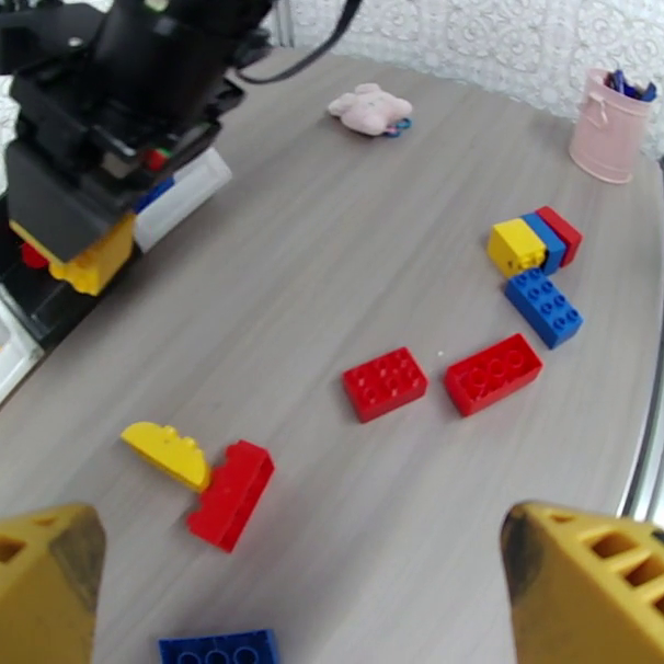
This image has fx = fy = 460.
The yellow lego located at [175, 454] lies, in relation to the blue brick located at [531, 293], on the left side of it in the image.
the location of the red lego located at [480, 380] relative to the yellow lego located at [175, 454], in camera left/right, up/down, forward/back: 19.2 centimetres to the right, 4.1 centimetres up and 2.0 centimetres forward
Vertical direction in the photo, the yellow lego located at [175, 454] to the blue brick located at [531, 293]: up.
